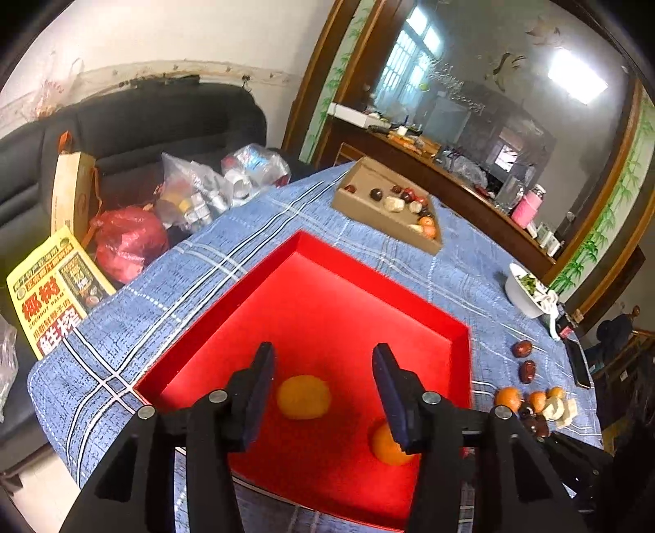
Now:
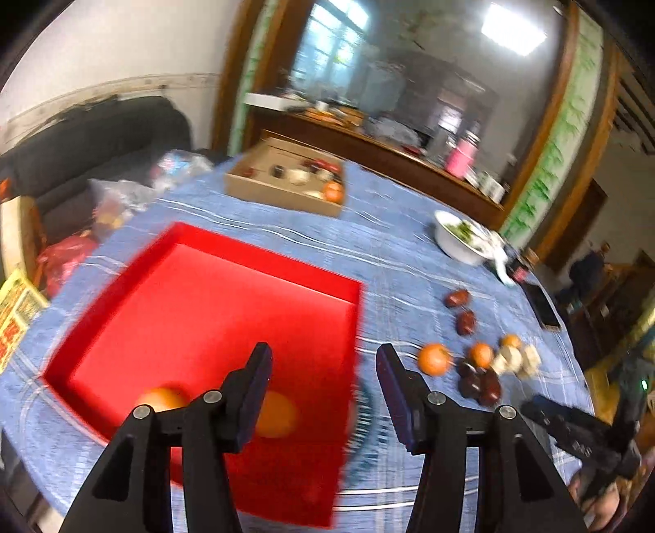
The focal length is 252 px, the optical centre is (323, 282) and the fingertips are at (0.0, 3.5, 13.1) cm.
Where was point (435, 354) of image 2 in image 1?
[512, 396]
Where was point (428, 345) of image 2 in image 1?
[505, 388]
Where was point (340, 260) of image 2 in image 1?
[438, 298]
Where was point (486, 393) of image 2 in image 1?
[538, 435]
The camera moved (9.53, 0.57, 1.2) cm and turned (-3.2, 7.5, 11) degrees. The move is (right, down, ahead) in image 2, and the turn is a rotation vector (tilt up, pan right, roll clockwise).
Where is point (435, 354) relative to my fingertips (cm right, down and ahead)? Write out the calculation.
In image 1: (512, 396)
Lens distortion: too large to triangulate
Depth ≈ 23.0 cm
Right of the camera ≈ 11.3 cm
Down from the camera ≈ 7.3 cm
From the fingertips = (right, down, depth) - fingertips = (11.3, 7.3, 23.0) - (0.0, 3.5, 13.1) = (11.3, 3.8, 9.9) cm
Would the fingertips close on that exact spot? no
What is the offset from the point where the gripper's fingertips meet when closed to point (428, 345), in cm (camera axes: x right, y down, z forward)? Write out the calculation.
In image 1: (505, 388)
Lens distortion: too large to triangulate
Depth ≈ 24.2 cm
Right of the camera ≈ 11.0 cm
Down from the camera ≈ 6.6 cm
From the fingertips = (right, down, depth) - fingertips = (11.0, 6.6, 24.2) - (0.0, 3.5, 13.1) = (11.0, 3.1, 11.1) cm
Would the fingertips close on that exact spot? no
